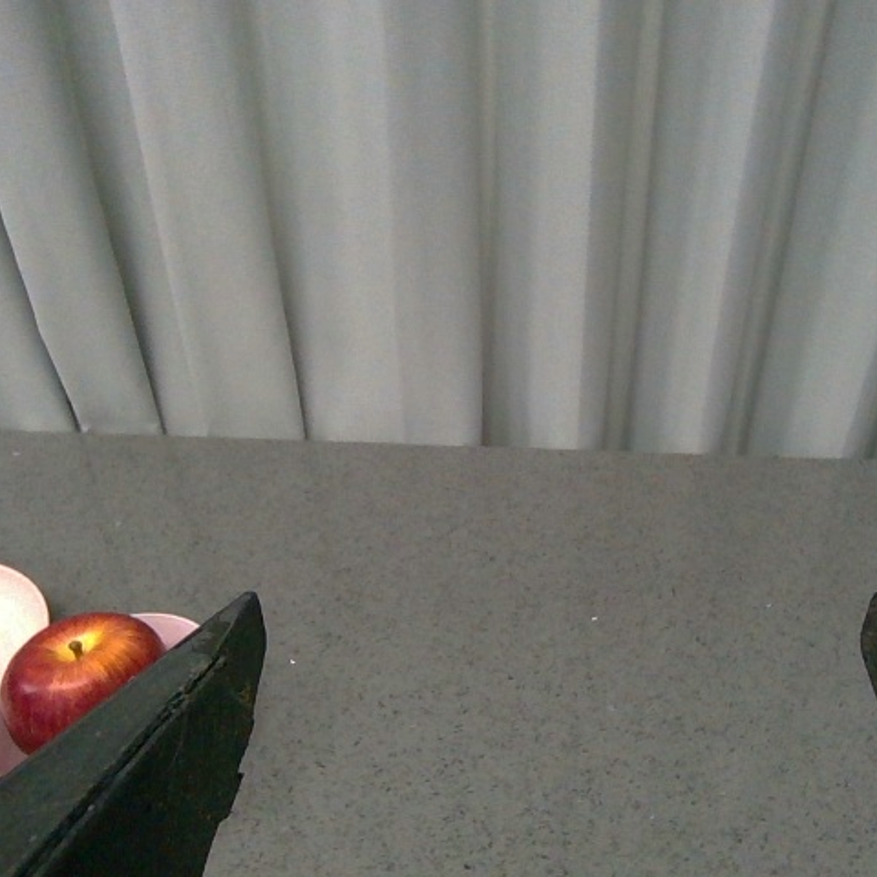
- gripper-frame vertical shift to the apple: 8 inches down
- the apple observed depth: 14 inches
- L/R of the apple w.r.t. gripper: left
